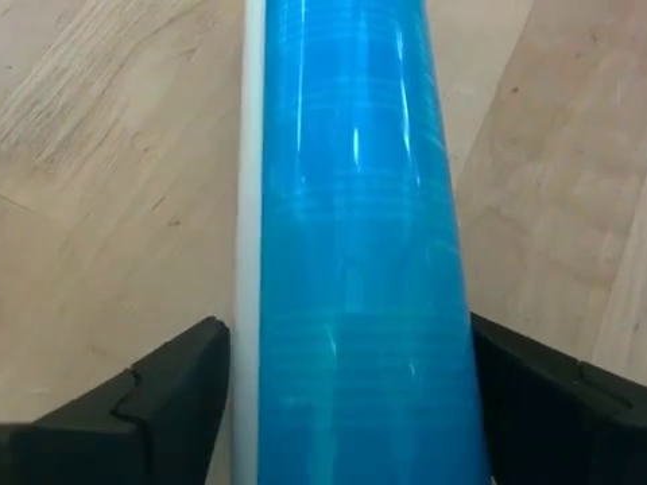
Q1. Looking at this photo, what's the depth of the spot at (363, 365)?
A1. 74 millimeters.

Q2. Given the spot at (522, 286) and the blue tube at (364, 244), return the one closer to the camera.
A2. The blue tube at (364, 244).

Q3. distance the blue tube at (364, 244) and the spot at (522, 286)
A3. 61 millimeters.

Q4. What is the depth value of the spot at (286, 348)?
A4. 78 millimeters.

Q5. So which is further, the spot at (134, 377) or the spot at (158, 147)?
A5. The spot at (158, 147).

Q6. Distance from camera to the spot at (476, 224): does it exceed 77 millimeters? Write 1 for yes and 0 for no.
A6. 1

Q7. What's the camera's distance to the spot at (560, 159)?
A7. 132 millimeters.

